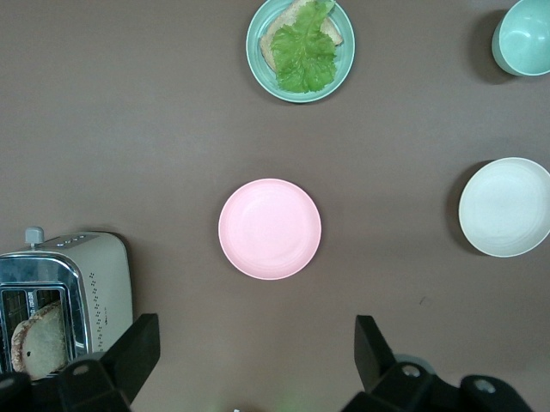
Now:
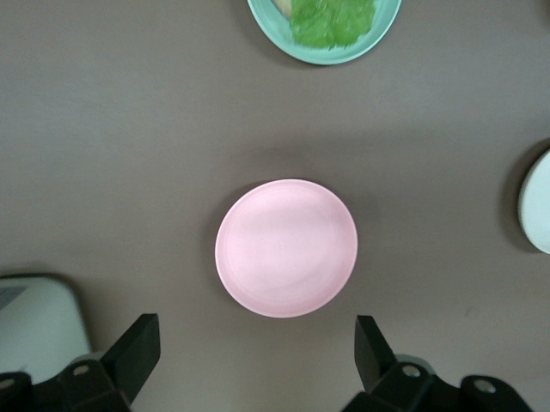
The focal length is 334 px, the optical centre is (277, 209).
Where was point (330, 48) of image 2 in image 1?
[305, 92]
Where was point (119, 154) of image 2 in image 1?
[163, 156]
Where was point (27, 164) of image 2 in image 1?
[109, 160]
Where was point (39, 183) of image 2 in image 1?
[114, 172]
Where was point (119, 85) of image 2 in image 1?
[168, 113]
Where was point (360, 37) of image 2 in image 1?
[326, 85]
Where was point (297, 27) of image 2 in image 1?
[281, 79]
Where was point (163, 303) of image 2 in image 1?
[182, 261]
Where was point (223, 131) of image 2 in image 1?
[230, 145]
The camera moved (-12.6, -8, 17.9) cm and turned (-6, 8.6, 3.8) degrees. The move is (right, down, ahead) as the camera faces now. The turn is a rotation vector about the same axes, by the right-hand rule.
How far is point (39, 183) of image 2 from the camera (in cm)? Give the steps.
Match in image 1: (114, 172)
Lens distortion: small
With the camera's turn undone = (114, 172) rotated by (6, -8.6, -3.8) degrees = (39, 145)
Parallax in y = 145 - 183 = -38 px
Pixels from centre = 145 - 209 = -64 px
Depth = (focal length * move down - pixels from centre * move ahead) / parallax = (334 * (-8) - (-64) * 17.9) / (-38) = (-2672 - (-1145.6)) / (-38) = -1526.4 / (-38) = 40.2 cm
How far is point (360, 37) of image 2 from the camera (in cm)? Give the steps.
Match in image 1: (326, 85)
Lens distortion: small
With the camera's turn undone = (326, 85) rotated by (6, -8.6, -3.8) degrees = (267, 43)
Parallax in x = 267 - 360 = -93 px
Pixels from centre = 267 - 277 = -10 px
Depth = (focal length * move right - pixels from centre * move ahead) / parallax = (334 * (-12.6) - (-10) * 17.9) / (-93) = (-4208.4 - (-179)) / (-93) = -4029.4 / (-93) = 43.3 cm
